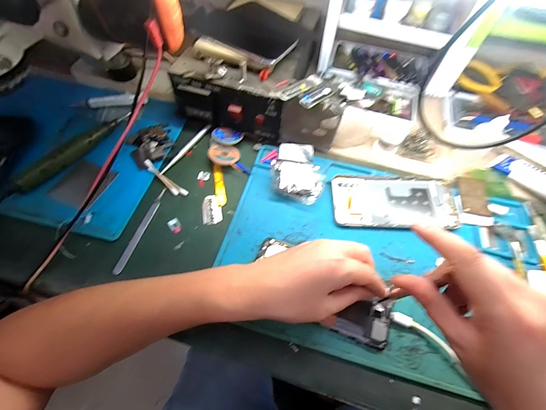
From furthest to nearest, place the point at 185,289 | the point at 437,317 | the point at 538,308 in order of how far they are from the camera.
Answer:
1. the point at 185,289
2. the point at 437,317
3. the point at 538,308

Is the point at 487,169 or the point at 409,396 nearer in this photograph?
the point at 409,396

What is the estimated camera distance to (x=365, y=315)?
0.269 meters

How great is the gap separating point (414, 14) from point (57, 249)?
0.593 meters

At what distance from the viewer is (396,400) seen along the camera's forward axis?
0.792ft

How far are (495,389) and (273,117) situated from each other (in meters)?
0.340

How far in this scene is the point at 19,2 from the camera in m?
0.225

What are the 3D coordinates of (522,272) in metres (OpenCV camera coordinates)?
(0.296, 0.080, 0.301)

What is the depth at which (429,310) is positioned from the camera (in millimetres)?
194

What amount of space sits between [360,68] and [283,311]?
45.1 cm

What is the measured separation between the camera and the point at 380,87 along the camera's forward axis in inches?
18.22

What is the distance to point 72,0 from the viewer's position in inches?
11.73

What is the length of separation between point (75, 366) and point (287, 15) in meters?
0.507

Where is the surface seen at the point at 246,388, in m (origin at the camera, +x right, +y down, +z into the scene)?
(-0.047, 0.330, 0.456)

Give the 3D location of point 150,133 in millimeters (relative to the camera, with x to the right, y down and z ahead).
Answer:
(-186, -109, 387)

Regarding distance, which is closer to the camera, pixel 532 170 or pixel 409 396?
pixel 409 396

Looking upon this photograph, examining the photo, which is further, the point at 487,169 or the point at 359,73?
the point at 359,73

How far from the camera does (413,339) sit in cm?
26.5

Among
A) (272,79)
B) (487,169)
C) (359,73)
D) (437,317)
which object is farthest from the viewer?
(359,73)

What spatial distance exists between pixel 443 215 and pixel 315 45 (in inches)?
14.14

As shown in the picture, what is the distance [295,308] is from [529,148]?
0.443 m

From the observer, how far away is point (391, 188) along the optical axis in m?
0.351

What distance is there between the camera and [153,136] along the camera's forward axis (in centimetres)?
38.5
